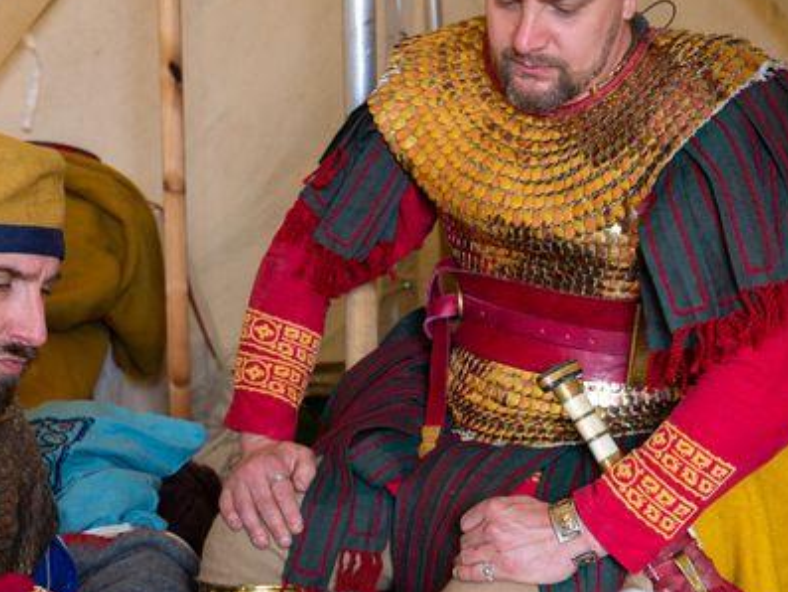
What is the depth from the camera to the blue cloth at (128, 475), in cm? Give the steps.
Edges: (35, 435), (207, 435)
True size parallel to the image plane ≈ 28.7 cm
Size in pixels = 207 − 35 = 172 px
Focal length ≈ 1480 px
Depth = focal length × true size / size in pixels = 1480 × 28.7 / 172 = 247.0 cm
